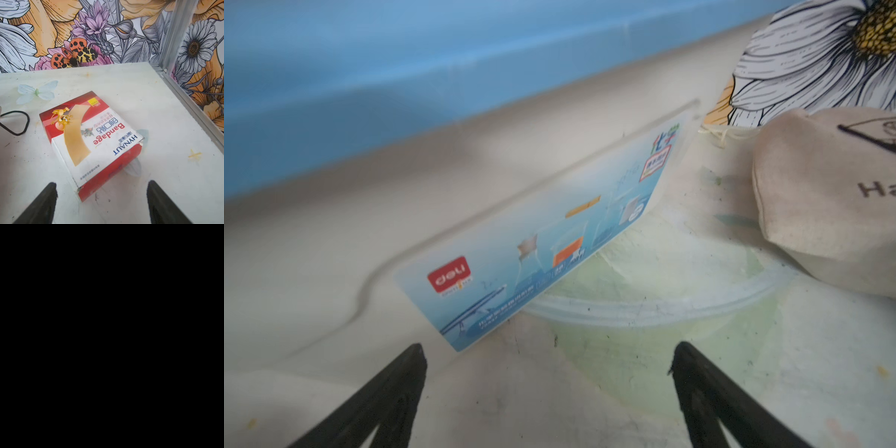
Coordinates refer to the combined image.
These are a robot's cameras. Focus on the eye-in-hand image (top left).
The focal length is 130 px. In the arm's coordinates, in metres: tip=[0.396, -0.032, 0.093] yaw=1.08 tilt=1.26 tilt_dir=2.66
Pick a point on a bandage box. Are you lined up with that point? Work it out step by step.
Bandage box: at (91, 140)
Spot straight below the gripper: (103, 214)
Error right in the image ≈ -0.016 m
Error up in the image ≈ 0.071 m
Image right, in the arm's axes = (cos(yaw), sin(yaw)) = (cos(1.08), sin(1.08)) = (0.471, 0.882)
Image up, in the arm's axes = (-sin(yaw), cos(yaw)) = (-0.882, 0.471)
Move = error right * image right + error up * image up = -0.016 * (0.471, 0.882) + 0.071 * (-0.882, 0.471) = (-0.070, 0.019) m
Target = tip + move = (0.396, -0.032) + (-0.070, 0.019) = (0.326, -0.013) m
Length of the move = sqrt((-0.070)^2 + 0.019^2) = 0.073 m
Lined up (within 0.02 m)? 0.073 >= 0.02, so no
